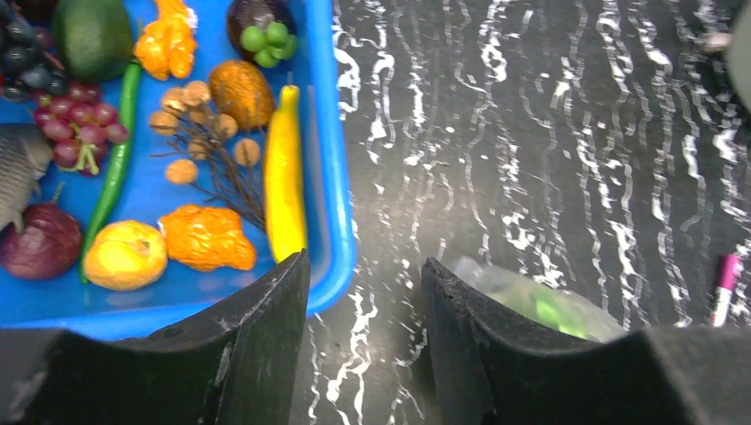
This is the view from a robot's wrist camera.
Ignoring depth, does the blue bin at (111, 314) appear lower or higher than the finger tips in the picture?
Lower.
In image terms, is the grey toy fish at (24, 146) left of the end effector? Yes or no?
Yes.
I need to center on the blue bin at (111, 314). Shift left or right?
left
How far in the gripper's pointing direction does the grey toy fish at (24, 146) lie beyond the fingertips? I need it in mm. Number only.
152
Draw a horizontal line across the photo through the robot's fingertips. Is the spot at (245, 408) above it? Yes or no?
No.
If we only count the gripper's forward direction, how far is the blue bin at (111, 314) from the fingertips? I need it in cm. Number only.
2.5
